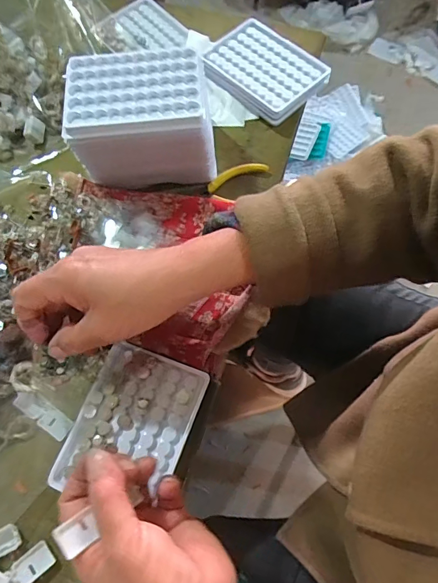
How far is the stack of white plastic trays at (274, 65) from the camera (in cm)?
47.2
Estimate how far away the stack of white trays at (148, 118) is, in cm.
40.2
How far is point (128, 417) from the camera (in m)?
0.336
